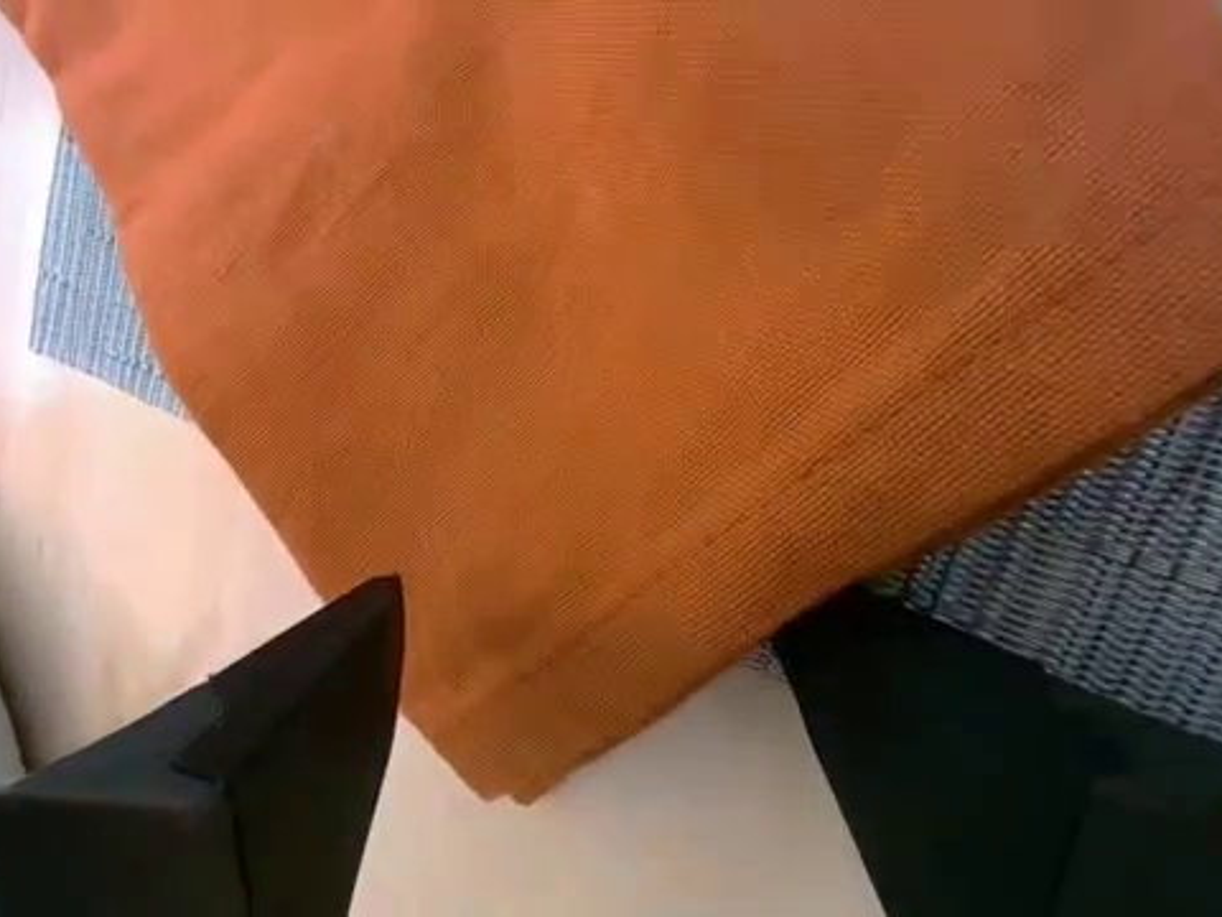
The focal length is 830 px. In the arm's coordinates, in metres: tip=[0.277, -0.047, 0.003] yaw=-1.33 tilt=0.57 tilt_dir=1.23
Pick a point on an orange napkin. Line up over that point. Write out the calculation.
Orange napkin: at (658, 294)
Where the gripper would land: (597, 610)
Error right in the image: about 0.008 m
Error up in the image: about 0.041 m
Image right, in the arm's axes = (cos(yaw), sin(yaw)) = (cos(-1.33), sin(-1.33)) = (0.238, -0.971)
Image up, in the arm's axes = (-sin(yaw), cos(yaw)) = (0.971, 0.238)
Move = error right * image right + error up * image up = 0.008 * (0.238, -0.971) + 0.041 * (0.971, 0.238) = (0.042, 0.002) m
New position = tip + move = (0.277, -0.047) + (0.042, 0.002) = (0.319, -0.045) m
Length of the move = sqrt(0.042^2 + 0.002^2) = 0.042 m
Lined up before moving (within 0.02 m)? 0.042 >= 0.02, so no
